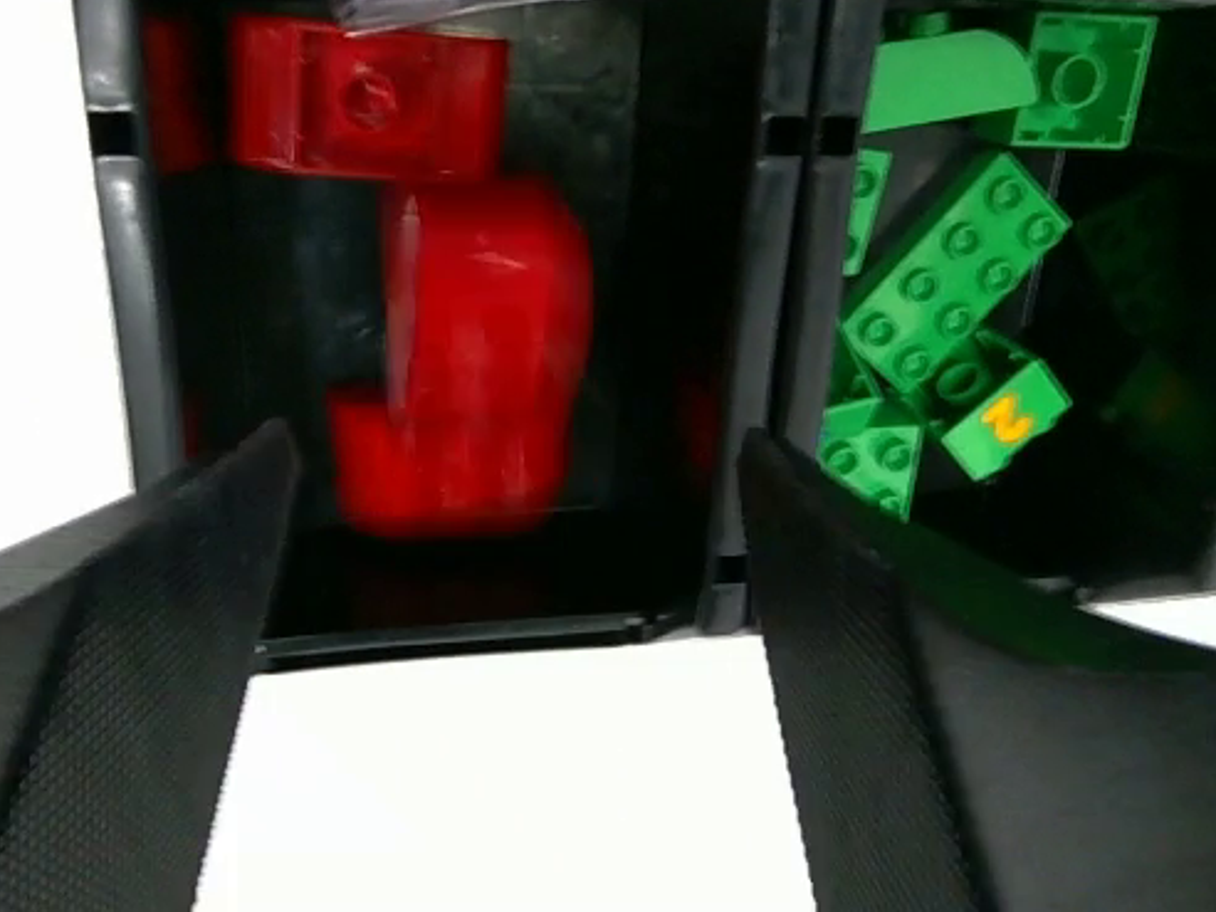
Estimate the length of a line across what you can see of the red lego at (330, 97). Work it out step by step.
Physical span: about 5.5 cm
Opposite edges: (233, 90), (504, 112)
Span in the image = sqrt((504 - 233)^2 + (112 - 90)^2) = 272 px
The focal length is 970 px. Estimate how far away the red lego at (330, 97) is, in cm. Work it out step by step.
Distance = focal length * physical span / span in the image = 970 * 5.5 / 272 = 19.6 cm
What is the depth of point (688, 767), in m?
0.321
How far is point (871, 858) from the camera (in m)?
0.089
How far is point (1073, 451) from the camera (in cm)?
26.4
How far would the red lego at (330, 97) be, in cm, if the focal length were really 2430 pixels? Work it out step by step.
Distance = focal length * physical span / span in the image = 2430 * 5.5 / 272 = 49.1 cm
